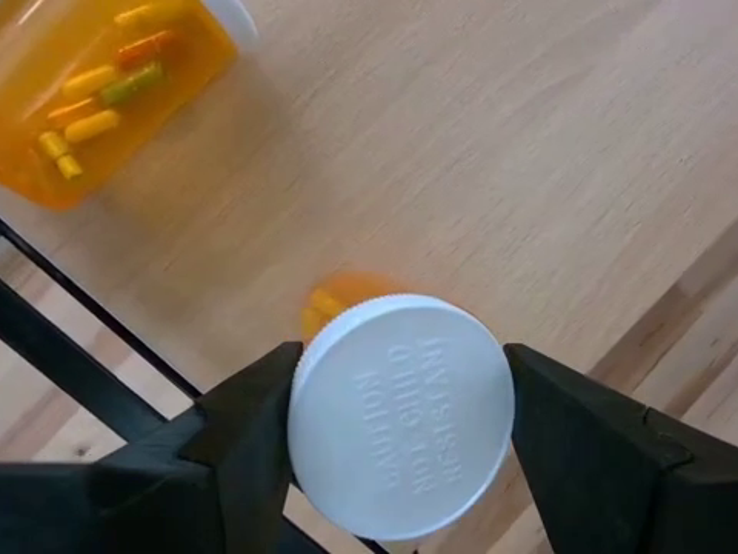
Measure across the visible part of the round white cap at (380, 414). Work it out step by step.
Real size ≈ 4.4 cm
Edges: (292, 403), (511, 432)
Apparent size = √((511 − 292)² + (432 − 403)²) = 221 px
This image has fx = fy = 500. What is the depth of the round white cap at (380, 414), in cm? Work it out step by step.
Distance from the camera = focal length × real size ÷ apparent size = 500 × 4.4 ÷ 221 = 10.0 cm
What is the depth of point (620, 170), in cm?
16.8
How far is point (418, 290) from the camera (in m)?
0.164
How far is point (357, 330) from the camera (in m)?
0.091
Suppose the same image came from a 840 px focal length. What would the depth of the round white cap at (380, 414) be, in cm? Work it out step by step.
Distance from the camera = focal length × real size ÷ apparent size = 840 × 4.4 ÷ 221 = 16.7 cm
